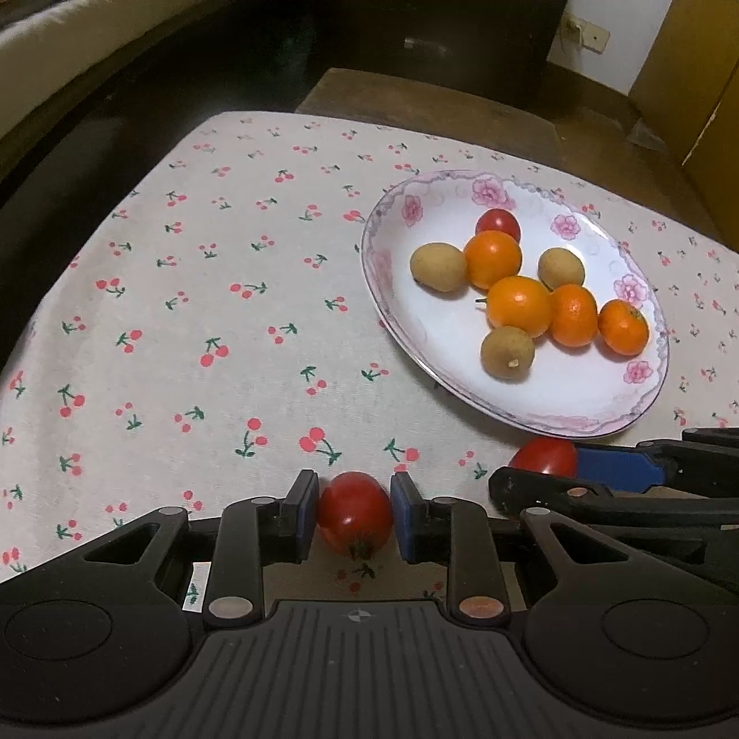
Query: Dragging both straight at the camera, does the small round tan-yellow fruit at (437,265) reach it before the oval red tomato at (355,509)?
Result: no
Query: In a depth visualization where nearer surfaces are drawn brighter, which would appear brighter, the oval red tomato at (355,509) or the small round tan-yellow fruit at (437,265)?
Result: the oval red tomato
